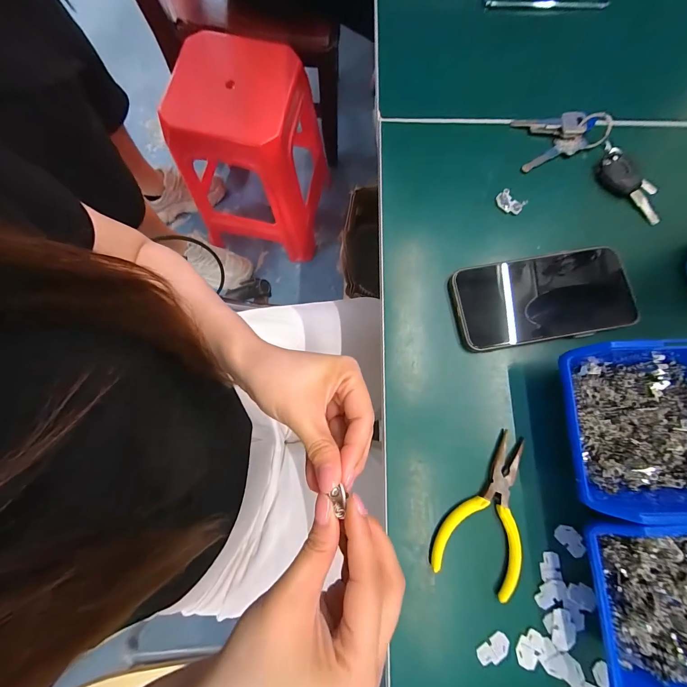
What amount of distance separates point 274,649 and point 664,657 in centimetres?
27.3

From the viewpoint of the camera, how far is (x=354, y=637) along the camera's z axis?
152 mm

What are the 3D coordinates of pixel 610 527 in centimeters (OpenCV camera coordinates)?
(18.3, 12.6, 21.7)

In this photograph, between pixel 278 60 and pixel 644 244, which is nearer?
pixel 644 244

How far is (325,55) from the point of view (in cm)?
81.7

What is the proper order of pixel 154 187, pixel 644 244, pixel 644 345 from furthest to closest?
pixel 154 187, pixel 644 244, pixel 644 345

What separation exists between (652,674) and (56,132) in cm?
84.0

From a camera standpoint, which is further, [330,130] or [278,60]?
[330,130]

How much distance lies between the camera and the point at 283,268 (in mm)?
1085

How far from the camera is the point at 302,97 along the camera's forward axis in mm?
800

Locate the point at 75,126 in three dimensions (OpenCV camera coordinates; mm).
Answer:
(-385, -310, 454)

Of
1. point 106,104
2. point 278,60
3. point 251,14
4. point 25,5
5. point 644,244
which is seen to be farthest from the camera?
point 251,14

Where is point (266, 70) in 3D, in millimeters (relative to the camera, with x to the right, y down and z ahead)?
(-184, -649, 753)

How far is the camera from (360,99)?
1.20 metres

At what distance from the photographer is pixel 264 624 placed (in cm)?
16.2

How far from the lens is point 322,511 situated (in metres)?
0.19

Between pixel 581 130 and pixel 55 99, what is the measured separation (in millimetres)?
649

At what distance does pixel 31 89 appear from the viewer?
40.9 centimetres

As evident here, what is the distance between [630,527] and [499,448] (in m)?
0.09

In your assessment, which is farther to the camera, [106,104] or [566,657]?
[106,104]

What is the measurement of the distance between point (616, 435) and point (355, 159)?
1193 mm

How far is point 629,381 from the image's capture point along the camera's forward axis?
26.0 cm

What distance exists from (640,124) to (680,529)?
1.308 ft
